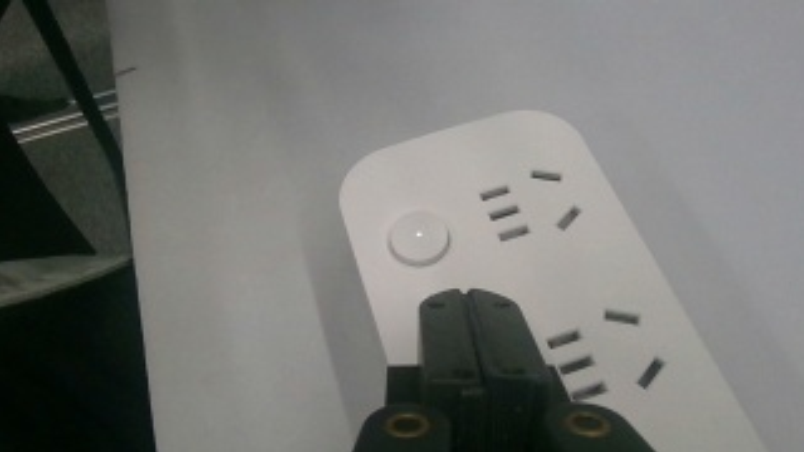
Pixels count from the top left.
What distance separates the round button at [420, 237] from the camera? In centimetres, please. 13.5 centimetres
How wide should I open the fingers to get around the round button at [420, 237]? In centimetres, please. 1.4 centimetres
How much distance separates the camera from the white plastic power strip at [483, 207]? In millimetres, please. 139 millimetres
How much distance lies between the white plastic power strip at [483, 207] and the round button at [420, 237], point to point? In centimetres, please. 1.8 centimetres
